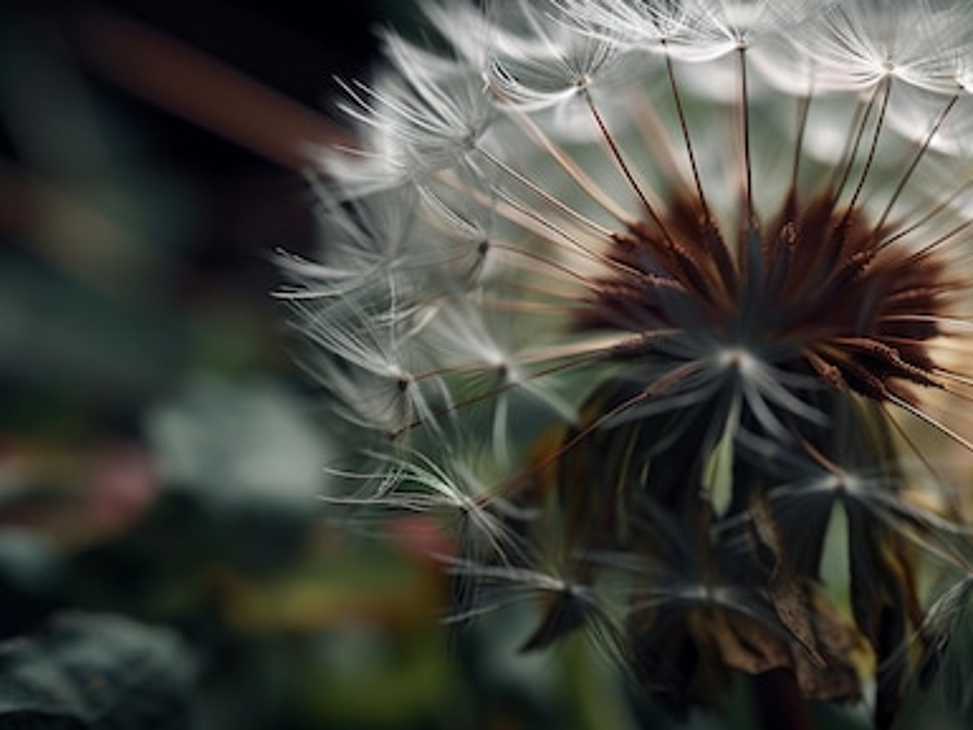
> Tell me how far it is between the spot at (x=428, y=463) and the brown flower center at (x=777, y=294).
1.9 centimeters.
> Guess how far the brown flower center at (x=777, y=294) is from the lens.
12.2 centimeters.
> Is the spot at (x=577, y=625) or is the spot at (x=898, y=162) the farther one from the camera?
The spot at (x=898, y=162).
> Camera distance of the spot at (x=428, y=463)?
12.3 centimeters.
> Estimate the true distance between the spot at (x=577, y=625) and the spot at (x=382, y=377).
1.6 centimeters.
